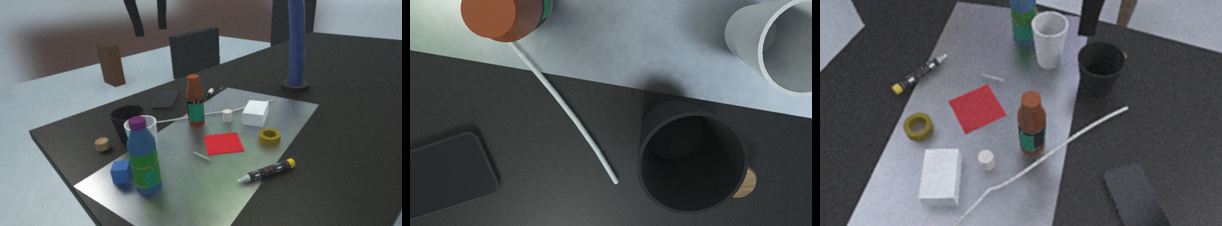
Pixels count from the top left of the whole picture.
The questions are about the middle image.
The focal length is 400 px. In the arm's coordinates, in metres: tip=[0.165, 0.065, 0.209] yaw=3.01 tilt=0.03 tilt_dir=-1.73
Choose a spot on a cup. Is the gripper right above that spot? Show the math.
Cup: pixel (779, 42)
Where the gripper would land: (588, 79)
Gap right in the image ≈ 0.163 m
Gap up in the image ≈ 0.041 m
Image right, in the arm's axes = (cos(yaw), sin(yaw)) = (cos(3.01), sin(3.01)) = (-0.991, 0.131)
Image up, in the arm's axes = (-sin(yaw), cos(yaw)) = (-0.131, -0.991)
Move = gap right * image right + gap up * image up = 0.163 * (-0.991, 0.131) + 0.041 * (-0.131, -0.991) = (-0.167, -0.019) m
New position = tip + move = (0.165, 0.065) + (-0.167, -0.019) = (-0.002, 0.046) m
Distance to move = sqrt((-0.167)^2 + (-0.019)^2) = 0.168 m
Lined up (within 0.02 m)? 0.168 >= 0.02, so no
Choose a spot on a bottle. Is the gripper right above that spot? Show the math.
Bottle: pixel (506, 6)
Where the gripper would land: (588, 79)
Gap right in the image ≈ -0.046 m
Gap up in the image ≈ 0.071 m
Image right, in the arm's axes = (cos(yaw), sin(yaw)) = (cos(3.01), sin(3.01)) = (-0.991, 0.131)
Image up, in the arm's axes = (-sin(yaw), cos(yaw)) = (-0.131, -0.991)
Move = gap right * image right + gap up * image up = -0.046 * (-0.991, 0.131) + 0.071 * (-0.131, -0.991) = (0.036, -0.076) m
New position = tip + move = (0.165, 0.065) + (0.036, -0.076) = (0.201, -0.011) m
Distance to move = sqrt(0.036^2 + (-0.076)^2) = 0.084 m
Lined up (within 0.02 m)? 0.084 >= 0.02, so no
